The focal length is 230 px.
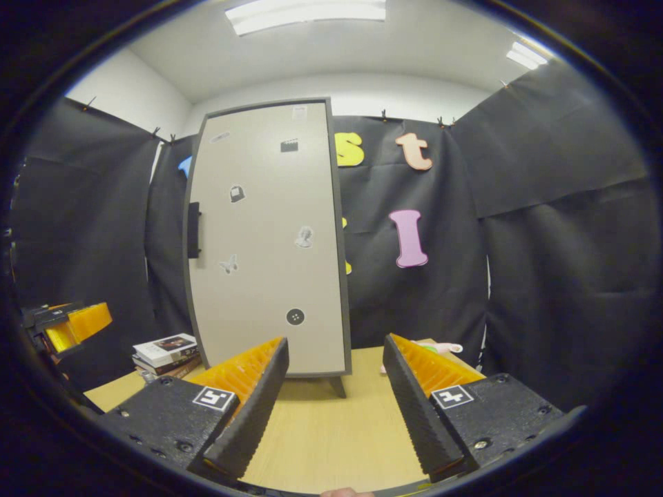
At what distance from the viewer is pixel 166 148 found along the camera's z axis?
1058 mm

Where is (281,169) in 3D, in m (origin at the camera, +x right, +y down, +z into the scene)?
(-0.114, -0.206, 0.476)

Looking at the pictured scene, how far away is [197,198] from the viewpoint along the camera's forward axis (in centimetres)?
47.0

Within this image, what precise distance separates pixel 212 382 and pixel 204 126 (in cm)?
71.2

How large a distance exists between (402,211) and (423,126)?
2.324ft

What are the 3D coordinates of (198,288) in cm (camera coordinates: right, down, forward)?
(-31.0, 10.3, 45.0)

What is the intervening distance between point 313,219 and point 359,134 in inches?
39.34

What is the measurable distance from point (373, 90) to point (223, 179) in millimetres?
1593

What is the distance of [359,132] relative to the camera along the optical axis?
1.161 m

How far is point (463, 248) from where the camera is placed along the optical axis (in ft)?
3.652

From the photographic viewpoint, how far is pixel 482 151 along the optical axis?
926 mm

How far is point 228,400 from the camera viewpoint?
2.44 inches

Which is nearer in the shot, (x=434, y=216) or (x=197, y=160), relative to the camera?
(x=197, y=160)

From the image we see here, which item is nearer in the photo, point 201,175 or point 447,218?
point 201,175

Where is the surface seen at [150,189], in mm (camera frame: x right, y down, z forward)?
(-1148, -435, 1024)

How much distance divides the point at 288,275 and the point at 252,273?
79 millimetres

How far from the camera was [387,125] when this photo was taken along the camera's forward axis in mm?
1175

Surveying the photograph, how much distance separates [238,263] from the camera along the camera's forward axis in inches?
18.04

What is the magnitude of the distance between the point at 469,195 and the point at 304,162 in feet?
3.607

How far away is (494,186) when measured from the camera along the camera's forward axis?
90.7 cm

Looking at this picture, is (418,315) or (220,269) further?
(418,315)
